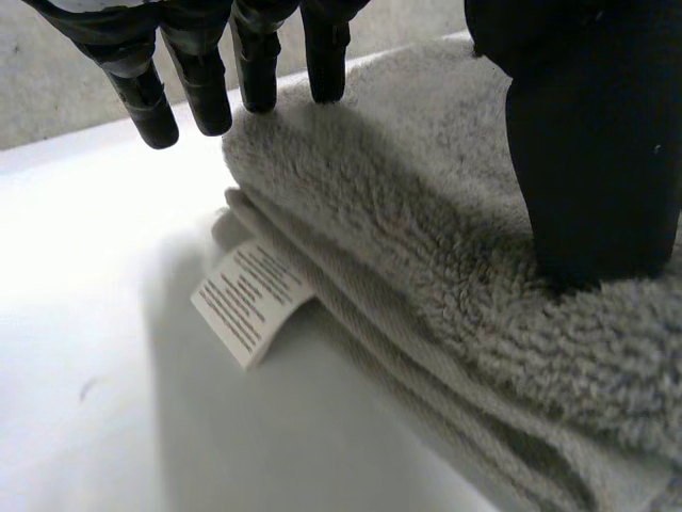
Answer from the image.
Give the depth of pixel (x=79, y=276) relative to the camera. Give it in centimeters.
About 29.0 cm.

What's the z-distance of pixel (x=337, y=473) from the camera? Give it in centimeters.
About 19.2 cm.

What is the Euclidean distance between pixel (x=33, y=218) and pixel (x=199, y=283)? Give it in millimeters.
About 188 mm.

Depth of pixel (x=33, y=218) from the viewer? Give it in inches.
About 13.9 in.

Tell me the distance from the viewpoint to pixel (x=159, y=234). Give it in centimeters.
About 32.5 cm.

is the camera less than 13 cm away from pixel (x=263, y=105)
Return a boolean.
False

